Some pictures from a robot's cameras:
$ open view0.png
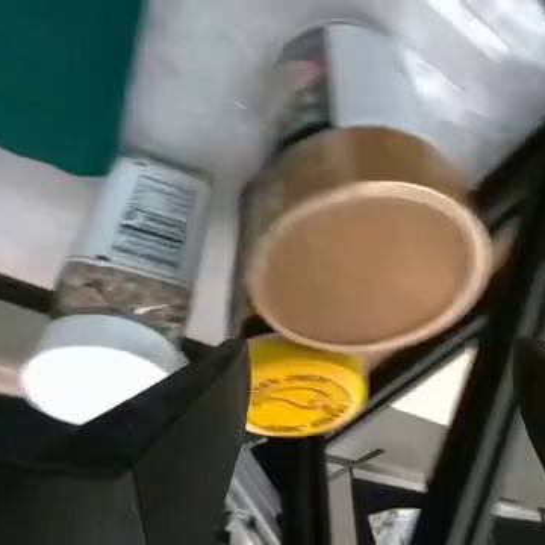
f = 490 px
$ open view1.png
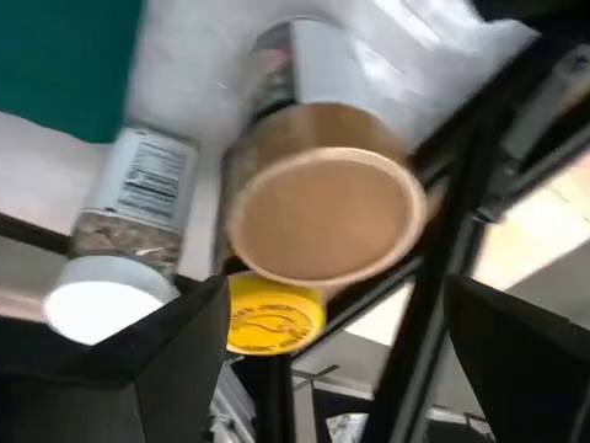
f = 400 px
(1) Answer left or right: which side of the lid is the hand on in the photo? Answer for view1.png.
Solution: Right.
